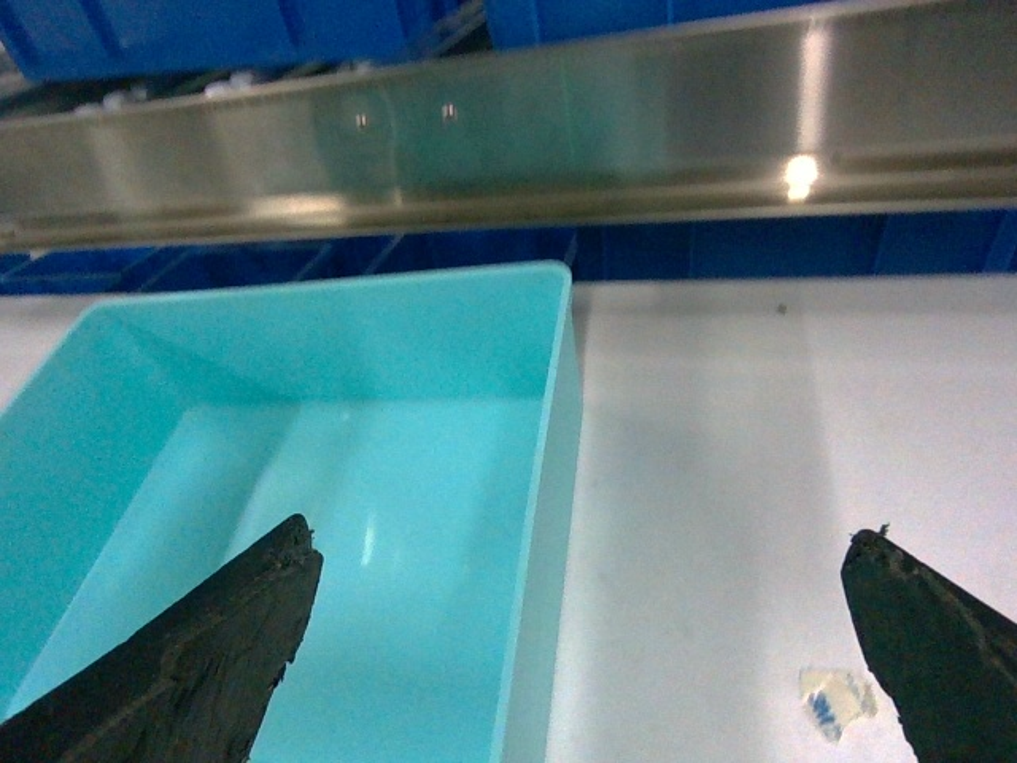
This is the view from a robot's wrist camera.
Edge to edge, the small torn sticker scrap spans 2.7 cm.
